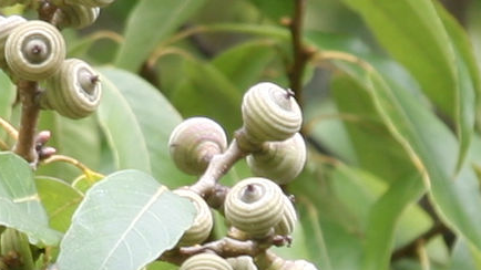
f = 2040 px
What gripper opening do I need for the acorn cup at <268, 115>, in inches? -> 0.4
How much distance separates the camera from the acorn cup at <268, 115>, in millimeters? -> 366
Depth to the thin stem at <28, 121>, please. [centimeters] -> 37.3
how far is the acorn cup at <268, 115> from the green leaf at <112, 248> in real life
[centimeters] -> 4.0
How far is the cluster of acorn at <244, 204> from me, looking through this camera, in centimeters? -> 35.4
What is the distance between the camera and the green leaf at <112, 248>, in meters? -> 0.347
